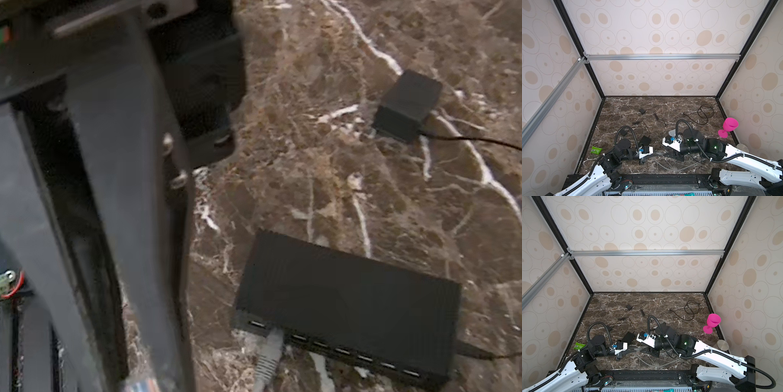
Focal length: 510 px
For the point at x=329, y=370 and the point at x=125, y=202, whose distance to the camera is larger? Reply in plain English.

The more distant is the point at x=329, y=370.

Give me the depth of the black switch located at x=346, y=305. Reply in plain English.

Roughly 351mm from the viewpoint.

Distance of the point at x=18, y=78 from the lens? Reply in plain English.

About 118mm from the camera.

